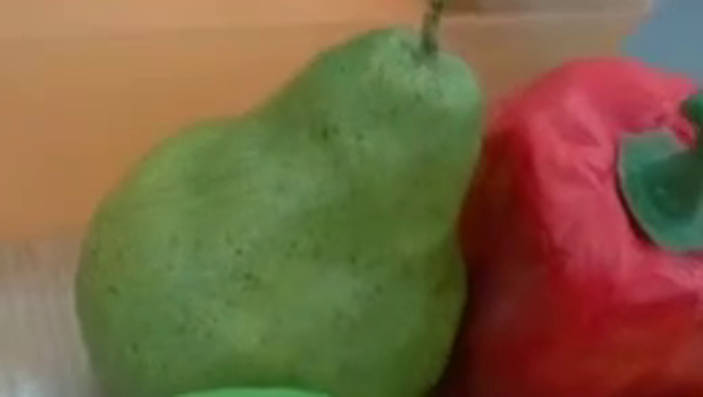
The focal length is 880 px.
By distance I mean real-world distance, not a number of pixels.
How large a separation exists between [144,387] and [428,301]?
5.7 cm

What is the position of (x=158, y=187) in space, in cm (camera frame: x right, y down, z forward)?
(-3.8, -0.2, 16.8)

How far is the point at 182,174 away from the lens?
168mm

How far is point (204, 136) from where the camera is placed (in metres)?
0.173

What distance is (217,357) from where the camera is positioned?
0.159 m

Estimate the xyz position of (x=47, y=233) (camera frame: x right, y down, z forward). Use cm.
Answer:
(-7.5, 0.9, 21.2)

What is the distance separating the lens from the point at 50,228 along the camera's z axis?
21.1 cm

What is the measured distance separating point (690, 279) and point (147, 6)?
0.389 ft

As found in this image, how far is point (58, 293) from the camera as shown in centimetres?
20.8

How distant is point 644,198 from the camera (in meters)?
0.169

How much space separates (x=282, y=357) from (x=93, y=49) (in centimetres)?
7.4

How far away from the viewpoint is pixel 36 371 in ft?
0.635

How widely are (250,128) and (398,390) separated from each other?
5.8 cm

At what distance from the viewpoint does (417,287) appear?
0.545 feet

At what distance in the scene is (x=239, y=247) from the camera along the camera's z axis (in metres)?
0.159

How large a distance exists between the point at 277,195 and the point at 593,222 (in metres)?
0.058

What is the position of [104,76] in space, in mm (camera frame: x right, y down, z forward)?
(-52, -25, 185)
